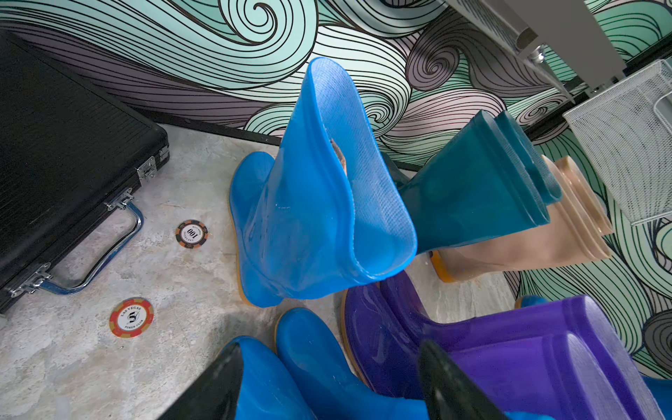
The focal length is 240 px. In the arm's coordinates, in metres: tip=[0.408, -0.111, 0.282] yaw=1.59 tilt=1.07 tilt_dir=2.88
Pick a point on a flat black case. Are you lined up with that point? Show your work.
Flat black case: pixel (54, 163)
Spot straight below the gripper: (237, 358)
Gap right in the picture ≈ -0.226 m
Gap up in the picture ≈ 0.167 m
Picture right, in the arm's axes = (cos(yaw), sin(yaw)) = (cos(1.59), sin(1.59)) = (-0.019, 1.000)
Picture up, in the arm's axes = (-sin(yaw), cos(yaw)) = (-1.000, -0.019)
Move = gap right · picture right + gap up · picture up = -0.226 · (-0.019, 1.000) + 0.167 · (-1.000, -0.019) = (-0.163, -0.229) m
Target = tip + move = (0.408, -0.111) + (-0.163, -0.229) = (0.245, -0.340) m
Length of the move = √((-0.163)² + (-0.229)²) = 0.281 m
Lined up (within 0.02 m)? 0.281 ≥ 0.02, so no
